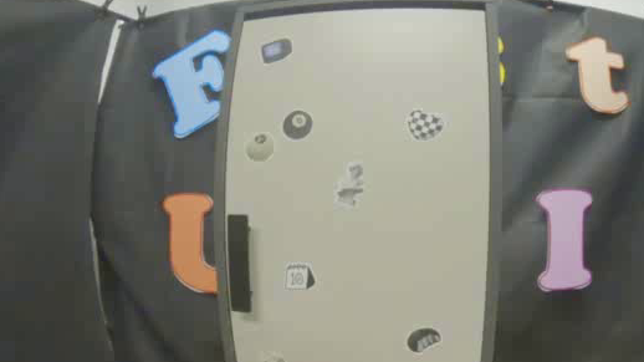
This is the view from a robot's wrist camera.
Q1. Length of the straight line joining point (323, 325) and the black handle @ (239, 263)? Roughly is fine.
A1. 16 cm

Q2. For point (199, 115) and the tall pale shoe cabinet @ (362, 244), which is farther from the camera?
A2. Point (199, 115)

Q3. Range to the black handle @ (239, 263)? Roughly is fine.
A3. 56 cm

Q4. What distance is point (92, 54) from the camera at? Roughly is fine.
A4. 116 cm

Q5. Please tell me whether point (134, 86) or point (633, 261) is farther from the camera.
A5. Point (134, 86)

